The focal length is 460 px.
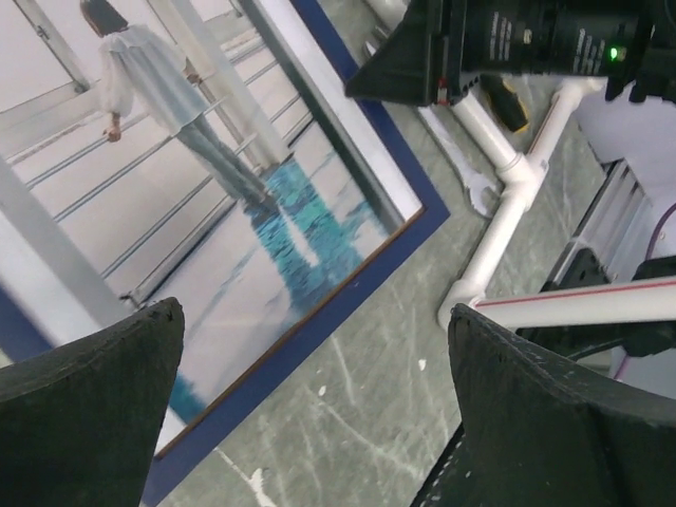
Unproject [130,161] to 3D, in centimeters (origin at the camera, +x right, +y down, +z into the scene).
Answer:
(-14.0, -6.2, 30.4)

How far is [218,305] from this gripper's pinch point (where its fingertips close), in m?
0.189

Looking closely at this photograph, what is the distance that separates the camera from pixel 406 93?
363 millimetres

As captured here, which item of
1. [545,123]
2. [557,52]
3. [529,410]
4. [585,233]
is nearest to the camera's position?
[529,410]

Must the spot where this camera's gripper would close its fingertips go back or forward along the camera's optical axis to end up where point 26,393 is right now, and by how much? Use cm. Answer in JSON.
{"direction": "back", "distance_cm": 7.6}

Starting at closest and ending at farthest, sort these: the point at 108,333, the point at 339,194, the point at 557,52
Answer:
the point at 108,333 < the point at 557,52 < the point at 339,194

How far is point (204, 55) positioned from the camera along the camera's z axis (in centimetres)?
34.3

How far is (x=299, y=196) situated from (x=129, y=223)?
130 mm

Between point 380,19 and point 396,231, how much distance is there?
0.220 metres

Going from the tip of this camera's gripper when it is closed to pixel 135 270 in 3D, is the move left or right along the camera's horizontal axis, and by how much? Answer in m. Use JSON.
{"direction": "left", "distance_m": 0.125}

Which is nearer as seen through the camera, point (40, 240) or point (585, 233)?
point (40, 240)

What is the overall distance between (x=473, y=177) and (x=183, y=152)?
0.993 ft

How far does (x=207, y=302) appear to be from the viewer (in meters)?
0.317

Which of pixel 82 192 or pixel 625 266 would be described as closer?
pixel 82 192

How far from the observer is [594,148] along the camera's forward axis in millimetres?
675

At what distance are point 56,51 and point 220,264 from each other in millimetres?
173

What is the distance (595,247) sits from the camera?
59.7cm

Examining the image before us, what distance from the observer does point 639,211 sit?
0.673 m

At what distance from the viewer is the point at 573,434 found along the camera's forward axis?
0.230 feet

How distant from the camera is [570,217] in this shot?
585mm

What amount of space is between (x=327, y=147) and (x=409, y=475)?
293 mm

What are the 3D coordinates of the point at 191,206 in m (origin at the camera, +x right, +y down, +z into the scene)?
(-0.104, -0.033, 0.321)

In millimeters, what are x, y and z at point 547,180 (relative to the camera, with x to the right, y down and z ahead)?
(261, -92, 569)

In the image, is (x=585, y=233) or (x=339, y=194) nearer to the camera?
(x=339, y=194)

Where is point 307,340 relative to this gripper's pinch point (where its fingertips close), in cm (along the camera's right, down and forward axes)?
(-1.6, 4.9, 20.4)

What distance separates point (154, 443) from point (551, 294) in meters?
0.300

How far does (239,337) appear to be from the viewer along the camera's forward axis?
32.5 centimetres
